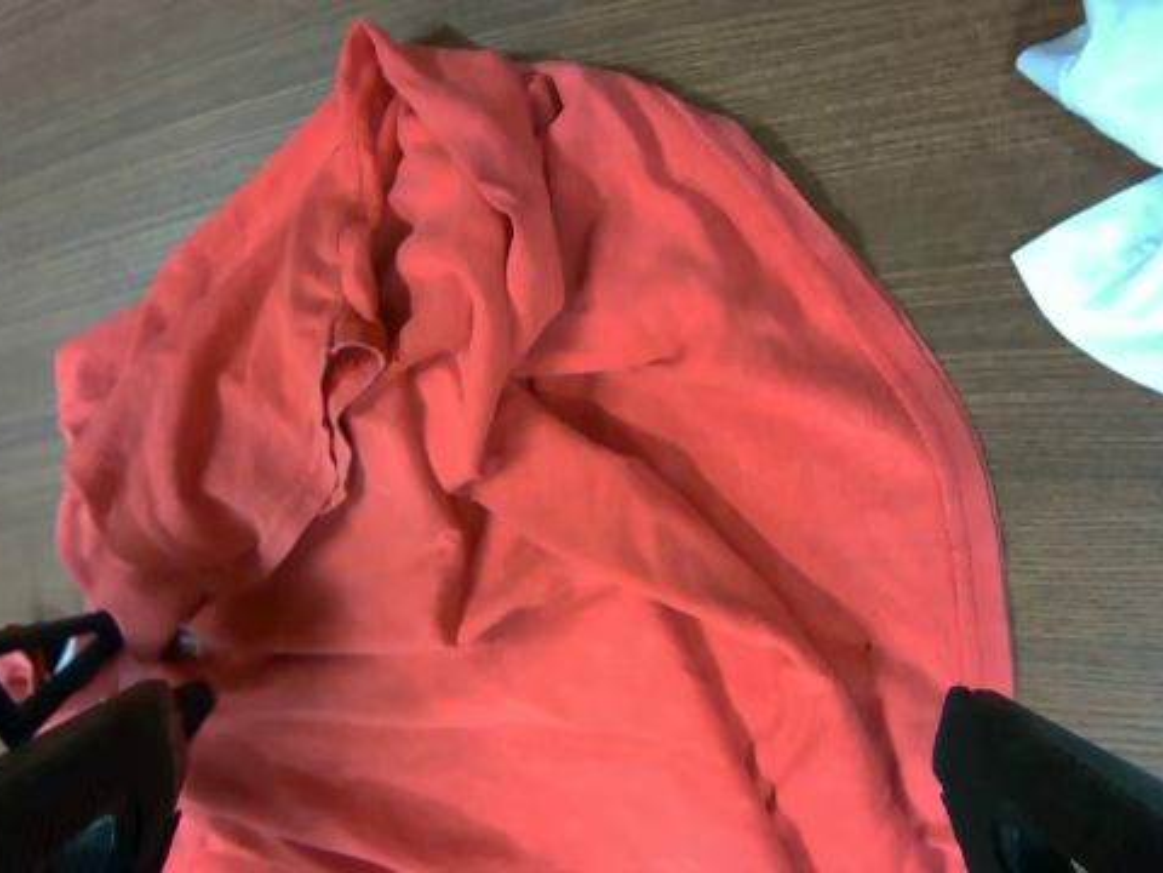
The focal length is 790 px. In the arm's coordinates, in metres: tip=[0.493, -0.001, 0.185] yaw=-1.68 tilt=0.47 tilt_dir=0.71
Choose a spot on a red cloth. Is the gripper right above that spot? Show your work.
Red cloth: pixel (526, 461)
Spot straight below the gripper: (771, 473)
Error right in the image ≈ -0.087 m
Error up in the image ≈ 0.002 m
Image right, in the arm's axes = (cos(yaw), sin(yaw)) = (cos(-1.68), sin(-1.68)) = (-0.109, -0.994)
Image up, in the arm's axes = (-sin(yaw), cos(yaw)) = (0.994, -0.109)
Move = error right × image right + error up × image up = -0.087 × (-0.109, -0.994) + 0.002 × (0.994, -0.109) = (0.011, 0.086) m
Goal = tip + move = (0.493, -0.001) + (0.011, 0.086) = (0.504, 0.085) m
Distance to move = √(0.011² + 0.086²) = 0.087 m
Lined up (within 0.02 m)? 0.087 ≥ 0.02, so no
